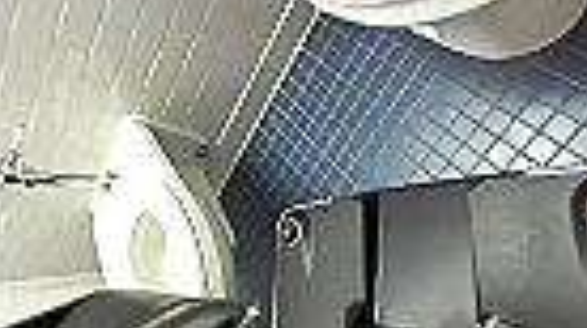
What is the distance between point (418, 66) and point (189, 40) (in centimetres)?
61.2

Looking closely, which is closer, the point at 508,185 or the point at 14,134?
the point at 508,185

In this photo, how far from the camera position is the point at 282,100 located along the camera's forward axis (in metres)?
1.280

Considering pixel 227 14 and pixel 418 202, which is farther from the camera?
pixel 227 14

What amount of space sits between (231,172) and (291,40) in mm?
542

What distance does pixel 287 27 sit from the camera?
1163 millimetres

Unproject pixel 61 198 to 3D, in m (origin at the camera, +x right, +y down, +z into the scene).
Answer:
(-0.692, 0.102, 1.127)

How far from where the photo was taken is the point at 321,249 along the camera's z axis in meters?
0.728

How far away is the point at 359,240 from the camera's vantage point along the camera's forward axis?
0.669m

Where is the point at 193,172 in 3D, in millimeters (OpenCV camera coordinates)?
(-326, 28, 1226)

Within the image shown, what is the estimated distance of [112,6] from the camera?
86.5 centimetres

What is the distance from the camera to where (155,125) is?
1.106 m

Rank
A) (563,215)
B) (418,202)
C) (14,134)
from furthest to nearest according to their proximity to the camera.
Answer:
(14,134)
(418,202)
(563,215)

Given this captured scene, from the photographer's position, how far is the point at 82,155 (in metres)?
1.065

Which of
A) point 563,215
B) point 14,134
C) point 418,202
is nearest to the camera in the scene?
point 563,215

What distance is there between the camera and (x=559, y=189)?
466mm

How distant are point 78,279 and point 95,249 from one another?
0.422ft

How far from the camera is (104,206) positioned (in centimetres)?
112.1

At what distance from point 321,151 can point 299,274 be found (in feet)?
1.523

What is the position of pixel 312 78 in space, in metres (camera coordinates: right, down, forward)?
(0.063, -0.273, 1.190)

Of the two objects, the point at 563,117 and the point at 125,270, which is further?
the point at 125,270

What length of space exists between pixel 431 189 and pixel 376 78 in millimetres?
464

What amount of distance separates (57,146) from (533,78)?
45.72 inches
